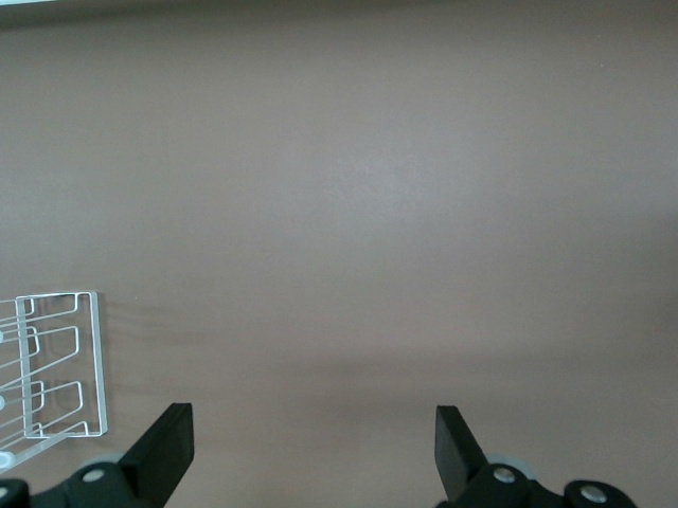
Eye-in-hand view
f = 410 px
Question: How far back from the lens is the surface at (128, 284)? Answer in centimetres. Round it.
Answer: The camera is 63 centimetres from the surface at (128, 284).

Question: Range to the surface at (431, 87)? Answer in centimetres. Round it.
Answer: 57 centimetres or so.

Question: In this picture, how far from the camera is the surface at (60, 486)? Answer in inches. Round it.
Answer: I'd estimate 4 inches.

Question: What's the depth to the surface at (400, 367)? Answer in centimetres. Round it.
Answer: Its depth is about 59 centimetres.

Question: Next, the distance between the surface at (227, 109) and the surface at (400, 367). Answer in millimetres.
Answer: Just about 457 millimetres.

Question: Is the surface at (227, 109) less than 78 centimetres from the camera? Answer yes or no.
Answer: yes

